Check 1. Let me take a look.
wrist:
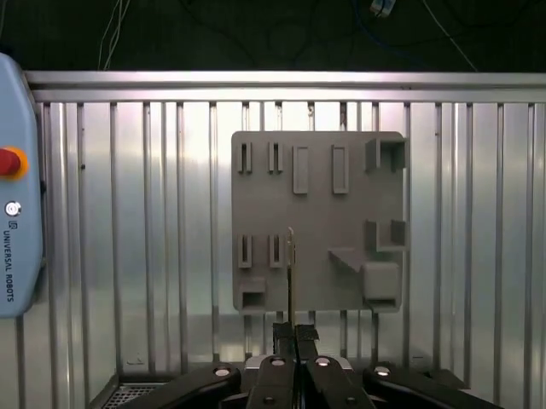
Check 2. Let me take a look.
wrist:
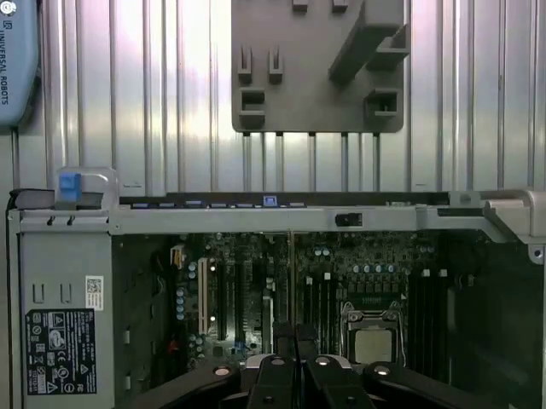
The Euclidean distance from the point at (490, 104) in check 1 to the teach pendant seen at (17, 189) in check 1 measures 56.8 centimetres.
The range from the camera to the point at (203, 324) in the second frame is 38.3 centimetres.
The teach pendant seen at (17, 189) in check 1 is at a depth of 37.0 centimetres.
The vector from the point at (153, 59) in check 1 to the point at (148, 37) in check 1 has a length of 8.5 centimetres.
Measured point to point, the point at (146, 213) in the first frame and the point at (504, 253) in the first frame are 44.9 centimetres apart.
